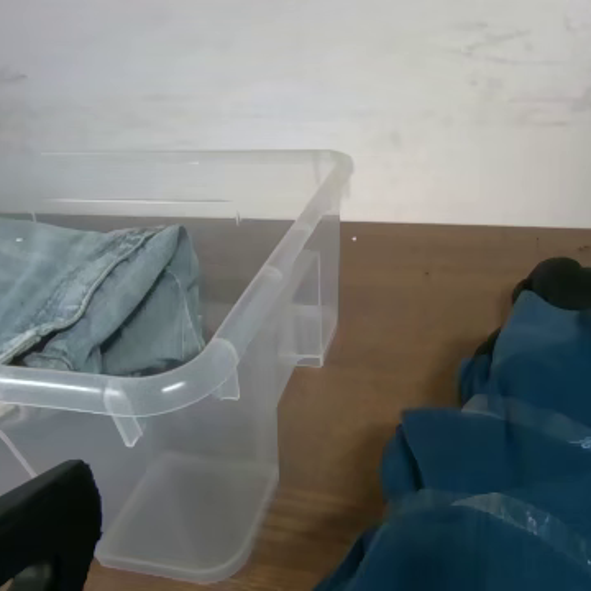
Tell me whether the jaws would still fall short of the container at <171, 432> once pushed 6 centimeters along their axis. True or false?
true

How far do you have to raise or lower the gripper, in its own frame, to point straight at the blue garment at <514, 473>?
down by 9.0 centimeters

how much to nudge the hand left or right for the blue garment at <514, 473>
right by 6.8 centimeters

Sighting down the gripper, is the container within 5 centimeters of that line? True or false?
false

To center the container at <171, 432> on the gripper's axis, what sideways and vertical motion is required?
left by 6.9 centimeters, then down by 6.1 centimeters

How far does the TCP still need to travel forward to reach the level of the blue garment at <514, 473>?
10.0 centimeters

